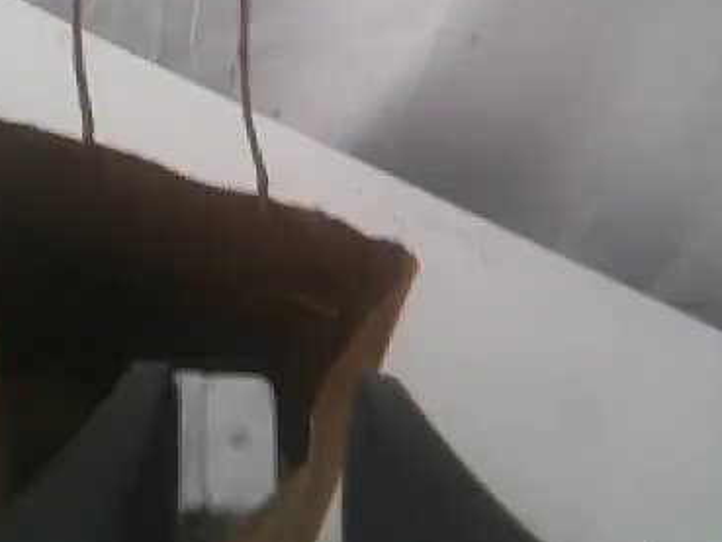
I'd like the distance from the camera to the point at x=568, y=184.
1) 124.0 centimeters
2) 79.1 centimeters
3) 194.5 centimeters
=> 2) 79.1 centimeters
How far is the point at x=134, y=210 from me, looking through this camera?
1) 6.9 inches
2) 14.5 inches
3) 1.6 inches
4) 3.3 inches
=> 2) 14.5 inches
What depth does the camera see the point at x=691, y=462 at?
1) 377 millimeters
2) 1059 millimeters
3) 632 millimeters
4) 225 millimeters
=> 3) 632 millimeters
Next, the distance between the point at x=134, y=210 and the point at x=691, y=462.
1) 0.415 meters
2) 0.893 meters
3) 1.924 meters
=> 1) 0.415 meters
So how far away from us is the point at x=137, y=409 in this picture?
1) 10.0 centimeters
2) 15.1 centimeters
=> 1) 10.0 centimeters
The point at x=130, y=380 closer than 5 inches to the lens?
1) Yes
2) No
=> 1) Yes
